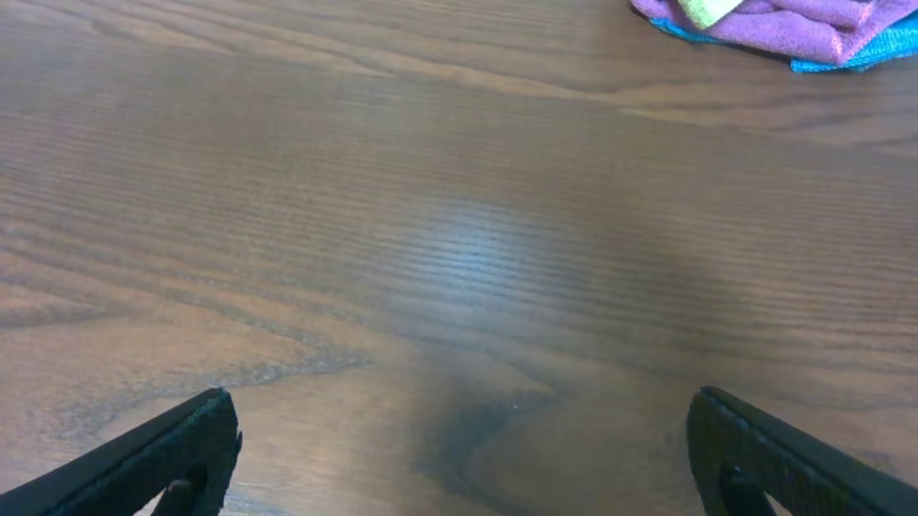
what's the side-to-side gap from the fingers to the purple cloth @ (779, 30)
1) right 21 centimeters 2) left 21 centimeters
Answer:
1) right 21 centimeters
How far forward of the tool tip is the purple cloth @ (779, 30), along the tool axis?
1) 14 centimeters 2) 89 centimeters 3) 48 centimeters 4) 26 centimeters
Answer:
4) 26 centimeters
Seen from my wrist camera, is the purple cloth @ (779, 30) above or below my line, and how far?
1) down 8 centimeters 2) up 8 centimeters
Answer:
2) up 8 centimeters
